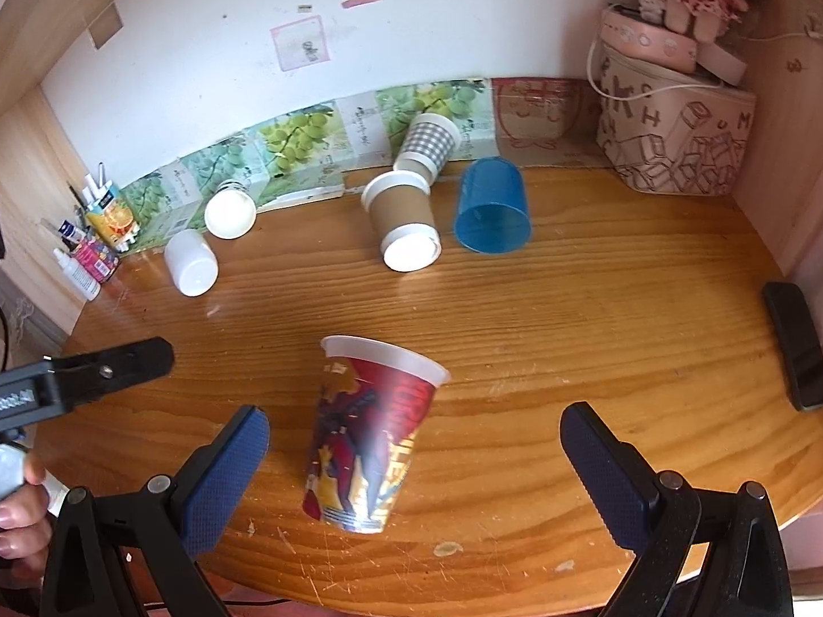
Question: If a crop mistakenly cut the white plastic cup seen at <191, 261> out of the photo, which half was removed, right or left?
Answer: left

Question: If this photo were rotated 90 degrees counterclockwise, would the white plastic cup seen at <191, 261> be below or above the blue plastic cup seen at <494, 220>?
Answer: below

